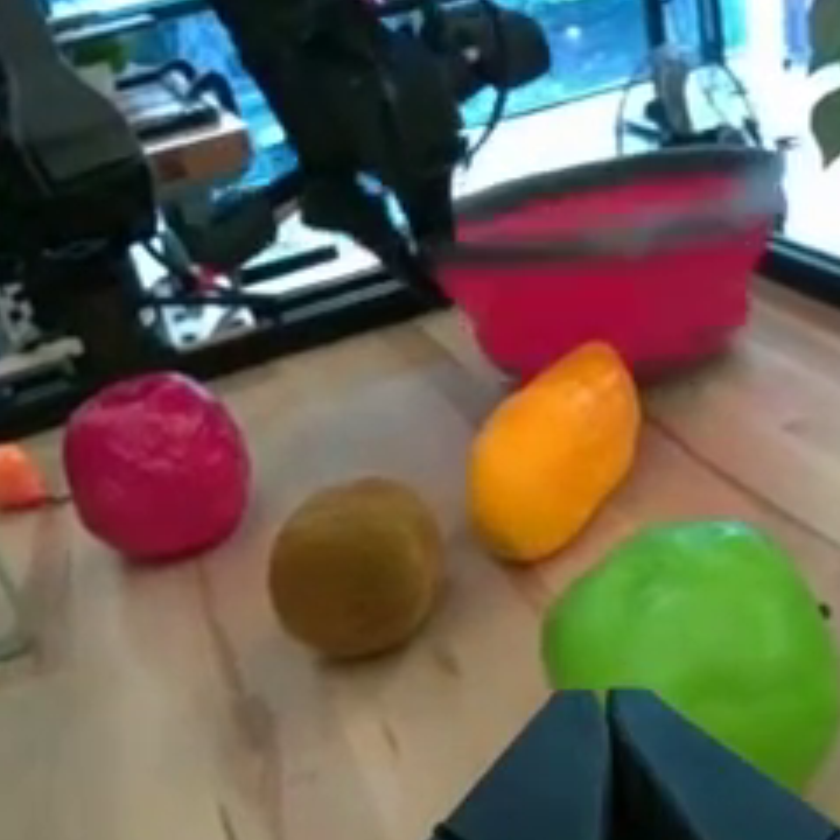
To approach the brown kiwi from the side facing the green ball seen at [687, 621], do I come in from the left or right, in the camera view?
Right
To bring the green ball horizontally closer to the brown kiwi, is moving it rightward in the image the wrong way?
Yes
